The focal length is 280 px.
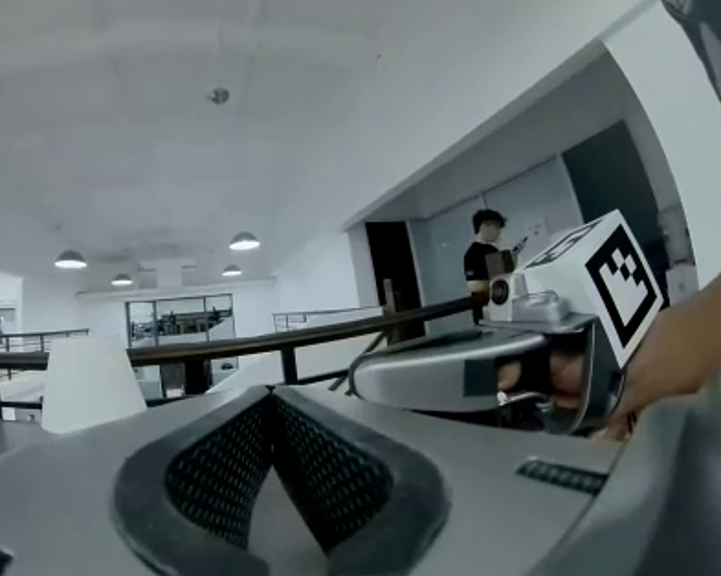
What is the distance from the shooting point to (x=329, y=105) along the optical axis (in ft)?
10.305

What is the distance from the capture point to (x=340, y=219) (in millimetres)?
3809

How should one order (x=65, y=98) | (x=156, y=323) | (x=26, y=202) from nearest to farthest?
(x=65, y=98) → (x=26, y=202) → (x=156, y=323)

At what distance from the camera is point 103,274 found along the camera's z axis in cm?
487.3

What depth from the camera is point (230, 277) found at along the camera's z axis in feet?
21.307

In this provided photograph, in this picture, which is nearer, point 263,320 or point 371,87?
point 371,87

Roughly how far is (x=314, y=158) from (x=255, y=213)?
2005 millimetres

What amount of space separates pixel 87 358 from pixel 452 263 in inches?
195.83

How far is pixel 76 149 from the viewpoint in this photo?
2.043m

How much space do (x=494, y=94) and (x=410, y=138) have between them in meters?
0.929

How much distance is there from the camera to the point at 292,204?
5.095 meters

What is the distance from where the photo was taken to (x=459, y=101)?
194.6 centimetres

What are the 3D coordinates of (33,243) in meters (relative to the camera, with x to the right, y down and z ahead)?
(-6.034, -0.670, 2.819)

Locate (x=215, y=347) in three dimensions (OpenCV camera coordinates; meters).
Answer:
(-0.601, 0.273, 1.066)

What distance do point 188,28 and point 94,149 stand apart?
221.0 cm

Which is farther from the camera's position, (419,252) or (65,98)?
(419,252)

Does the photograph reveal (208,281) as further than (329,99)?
Yes

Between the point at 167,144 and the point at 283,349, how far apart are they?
136.07 inches

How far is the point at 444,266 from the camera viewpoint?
496.8cm

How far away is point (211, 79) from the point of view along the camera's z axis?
213.6 cm

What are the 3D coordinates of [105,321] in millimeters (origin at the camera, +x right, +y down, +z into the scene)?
(-6088, 1066, 4915)

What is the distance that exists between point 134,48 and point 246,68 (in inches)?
46.25

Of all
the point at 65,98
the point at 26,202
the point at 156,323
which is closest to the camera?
the point at 65,98
